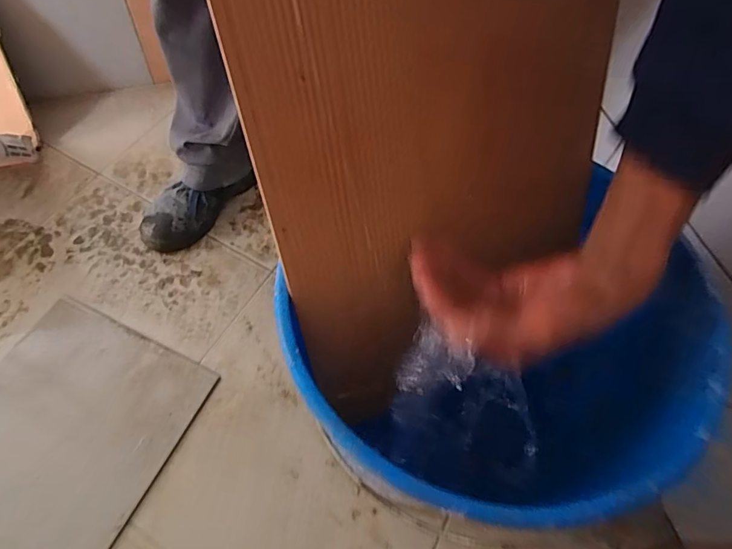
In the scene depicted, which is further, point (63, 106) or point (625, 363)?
point (63, 106)

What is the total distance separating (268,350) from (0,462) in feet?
1.246

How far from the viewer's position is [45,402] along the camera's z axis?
594mm

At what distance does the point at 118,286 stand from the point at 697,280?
0.733m

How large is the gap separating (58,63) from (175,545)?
34.85 inches

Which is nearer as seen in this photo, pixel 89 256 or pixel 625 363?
pixel 625 363

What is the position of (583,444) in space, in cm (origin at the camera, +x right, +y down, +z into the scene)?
(15.4, 12.3, 34.9)

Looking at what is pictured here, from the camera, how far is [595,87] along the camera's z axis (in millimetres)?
403

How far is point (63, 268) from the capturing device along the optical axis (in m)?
0.713

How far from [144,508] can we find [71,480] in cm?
10.5

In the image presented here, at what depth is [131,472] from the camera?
1.839 ft

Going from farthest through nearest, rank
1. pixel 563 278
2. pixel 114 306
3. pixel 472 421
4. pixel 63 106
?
pixel 63 106, pixel 114 306, pixel 472 421, pixel 563 278

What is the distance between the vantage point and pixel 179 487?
1.848 feet

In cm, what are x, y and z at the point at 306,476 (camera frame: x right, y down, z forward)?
(-8.3, 26.9, 59.7)

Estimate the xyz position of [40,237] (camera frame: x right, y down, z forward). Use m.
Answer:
(-0.563, -0.064, 0.734)

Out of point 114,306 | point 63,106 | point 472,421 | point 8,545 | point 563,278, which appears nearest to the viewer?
point 563,278

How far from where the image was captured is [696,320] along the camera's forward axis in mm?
377

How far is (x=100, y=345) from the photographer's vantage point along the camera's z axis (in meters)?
0.641

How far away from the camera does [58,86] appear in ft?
2.783

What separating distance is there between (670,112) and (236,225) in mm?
636

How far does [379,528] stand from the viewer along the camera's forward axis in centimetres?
57.2

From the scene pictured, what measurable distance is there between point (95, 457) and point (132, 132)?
0.669 meters
